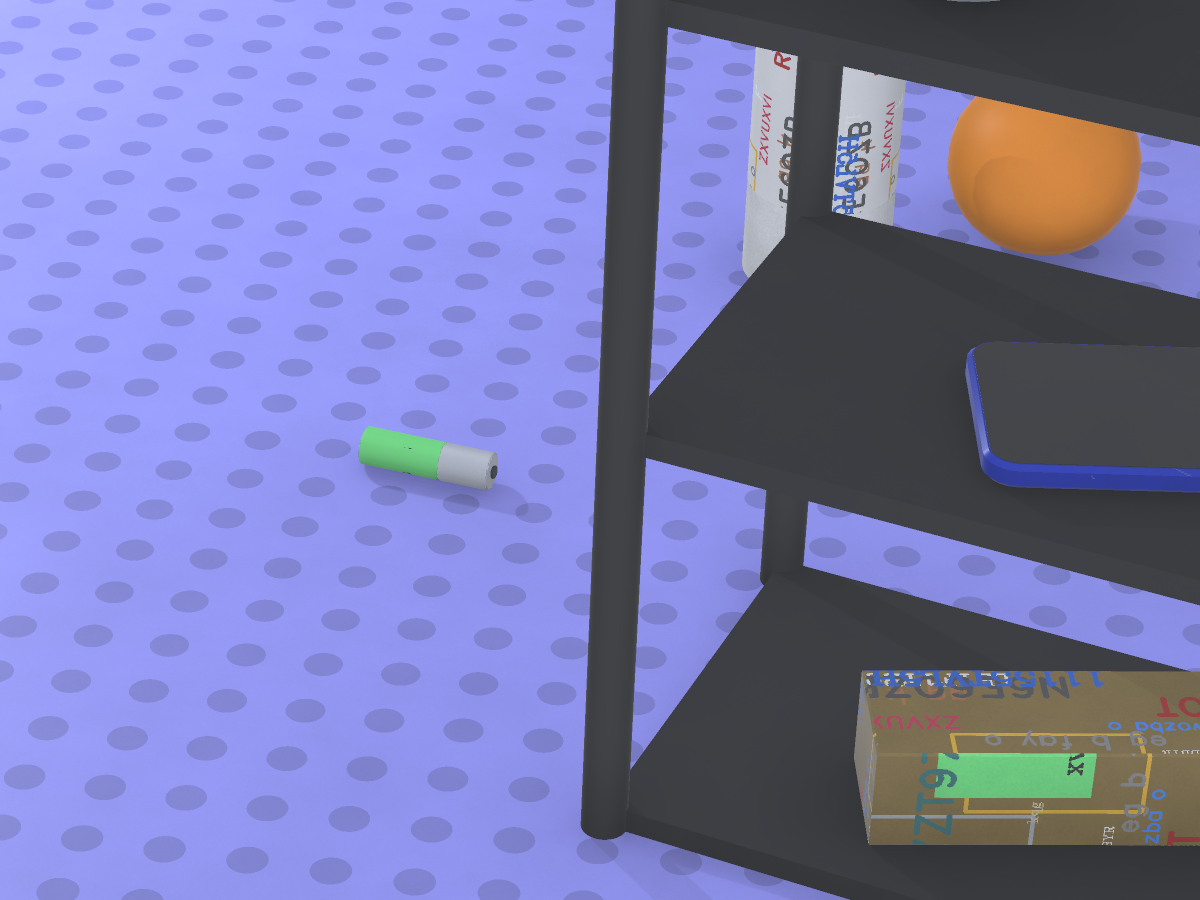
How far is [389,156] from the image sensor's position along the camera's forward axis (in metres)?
1.542

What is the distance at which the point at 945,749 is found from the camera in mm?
1126

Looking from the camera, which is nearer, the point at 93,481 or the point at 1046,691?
the point at 1046,691

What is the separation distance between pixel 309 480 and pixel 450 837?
8.46 inches

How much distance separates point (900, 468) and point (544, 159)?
1.669ft

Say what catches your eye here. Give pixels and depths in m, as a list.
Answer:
- battery [428,458]: 1.320 m

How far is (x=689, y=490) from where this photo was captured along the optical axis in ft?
4.359

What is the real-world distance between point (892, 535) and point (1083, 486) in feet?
0.834

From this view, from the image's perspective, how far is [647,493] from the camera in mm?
1326

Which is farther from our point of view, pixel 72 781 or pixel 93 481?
pixel 93 481

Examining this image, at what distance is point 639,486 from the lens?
1.085 meters

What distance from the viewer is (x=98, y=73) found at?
5.243 ft

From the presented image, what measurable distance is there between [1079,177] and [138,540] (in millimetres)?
414

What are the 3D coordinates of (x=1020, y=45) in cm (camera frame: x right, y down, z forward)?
(11.5, -11.0, 98.4)

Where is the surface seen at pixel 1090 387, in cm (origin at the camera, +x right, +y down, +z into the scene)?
(14.9, -1.9, 109.3)

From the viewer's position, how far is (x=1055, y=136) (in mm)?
1442

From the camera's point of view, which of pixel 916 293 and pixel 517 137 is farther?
pixel 517 137

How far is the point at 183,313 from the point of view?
1.424 meters
